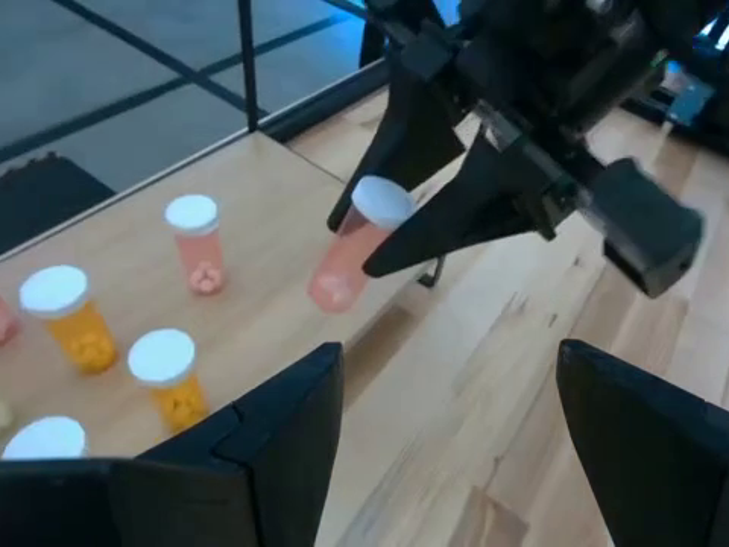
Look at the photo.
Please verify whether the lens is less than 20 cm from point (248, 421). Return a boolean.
true
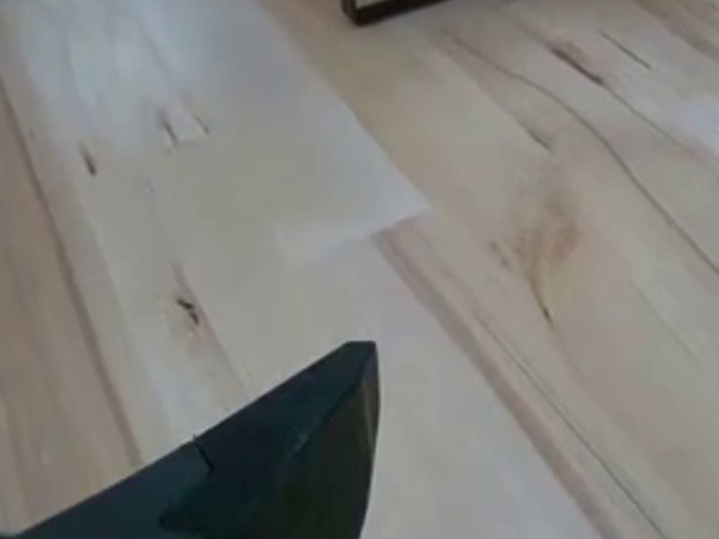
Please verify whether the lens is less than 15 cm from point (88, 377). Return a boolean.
false
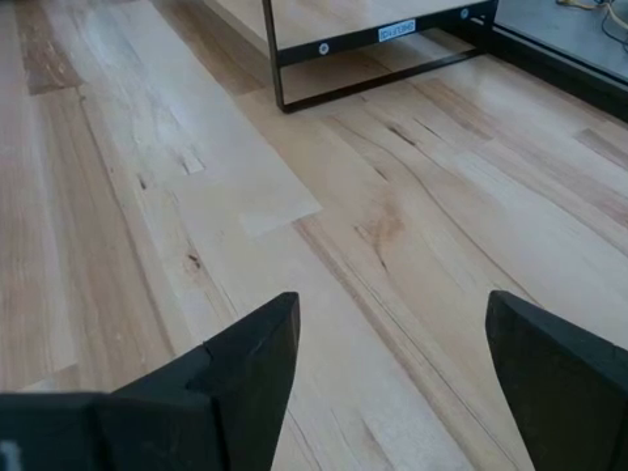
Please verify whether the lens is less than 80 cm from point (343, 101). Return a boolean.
true
